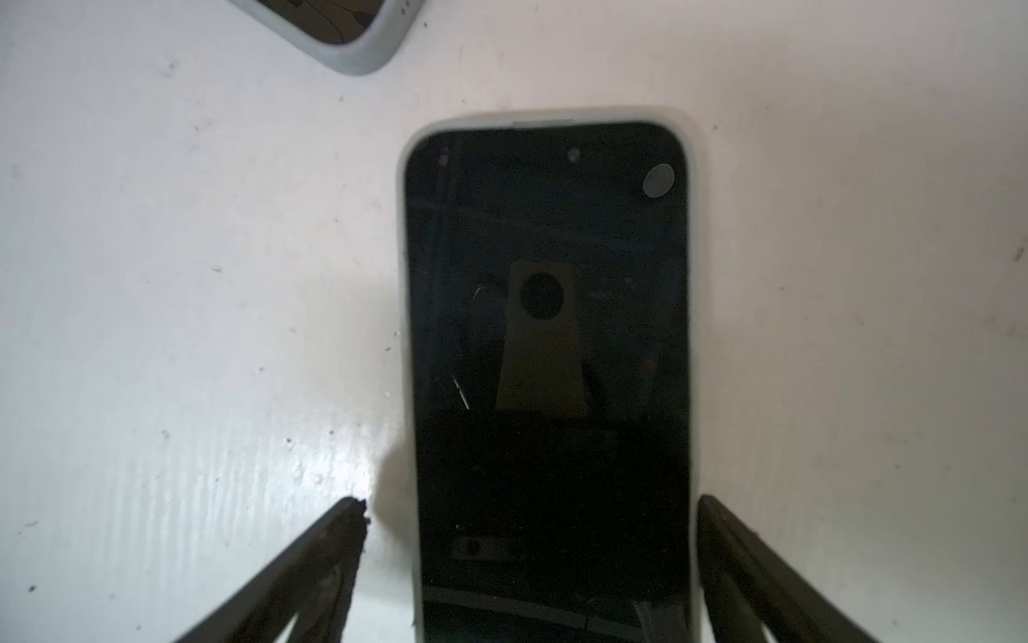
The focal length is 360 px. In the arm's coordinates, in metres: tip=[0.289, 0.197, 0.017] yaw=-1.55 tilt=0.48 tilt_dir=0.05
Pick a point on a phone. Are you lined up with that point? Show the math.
Phone: at (547, 334)
Spot straight below the gripper: (523, 513)
Offset right in the picture ≈ 0.007 m
Offset up in the picture ≈ 0.046 m
Picture right, in the arm's axes = (cos(yaw), sin(yaw)) = (cos(-1.55), sin(-1.55)) = (0.021, -1.000)
Picture up, in the arm's axes = (-sin(yaw), cos(yaw)) = (1.000, 0.021)
Move = offset right × picture right + offset up × picture up = 0.007 × (0.021, -1.000) + 0.046 × (1.000, 0.021) = (0.046, -0.006) m
New position = tip + move = (0.289, 0.197) + (0.046, -0.006) = (0.335, 0.191) m
Distance to move = √(0.046² + (-0.006)²) = 0.046 m
Lined up (within 0.02 m)? 0.046 ≥ 0.02, so no
